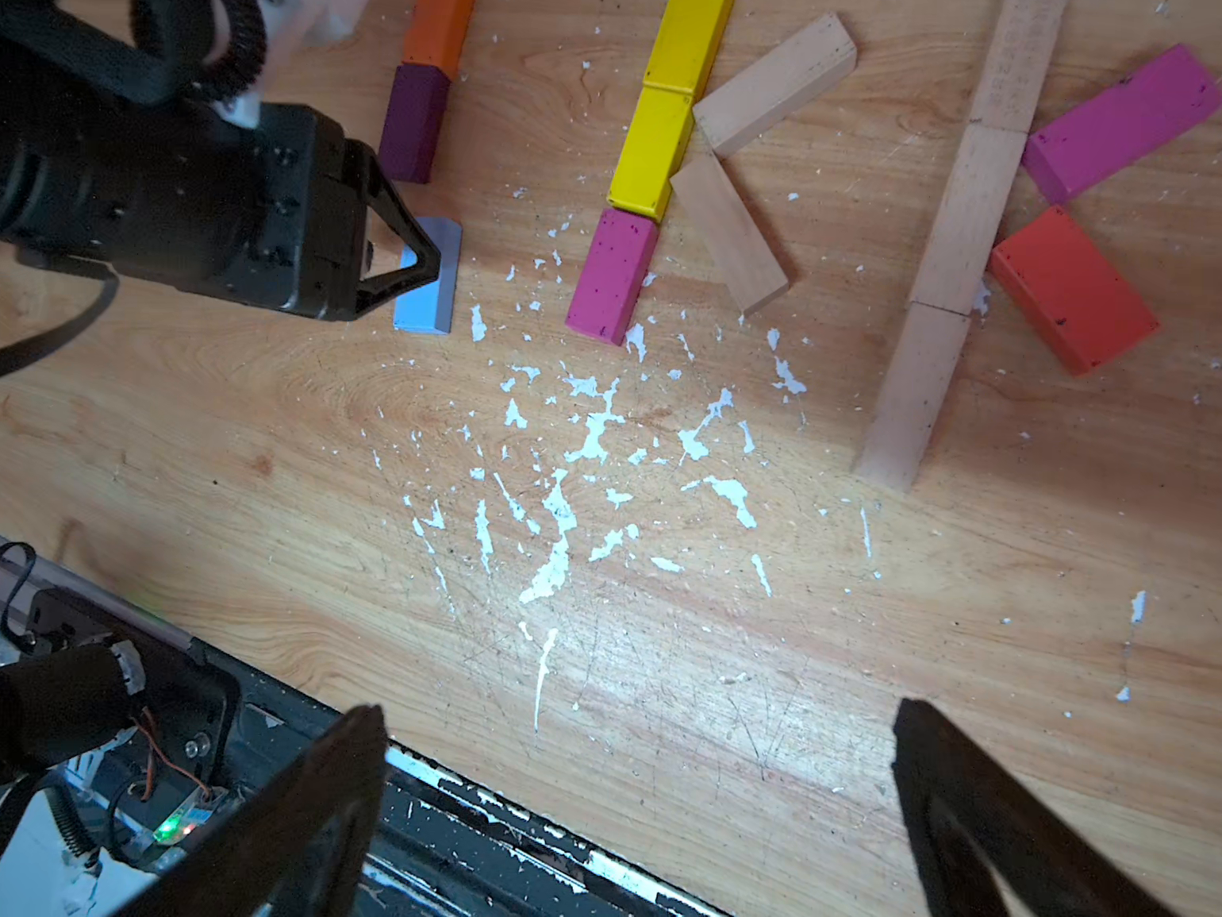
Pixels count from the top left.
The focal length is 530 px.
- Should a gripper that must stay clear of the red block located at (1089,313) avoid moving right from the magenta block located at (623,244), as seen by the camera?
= yes
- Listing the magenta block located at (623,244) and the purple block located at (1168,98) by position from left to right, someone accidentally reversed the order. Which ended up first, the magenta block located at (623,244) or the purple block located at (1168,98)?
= the purple block
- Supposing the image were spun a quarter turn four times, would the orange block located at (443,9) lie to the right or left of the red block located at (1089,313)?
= left
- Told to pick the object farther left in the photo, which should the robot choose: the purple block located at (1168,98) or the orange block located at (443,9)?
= the orange block
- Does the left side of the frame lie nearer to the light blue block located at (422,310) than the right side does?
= yes
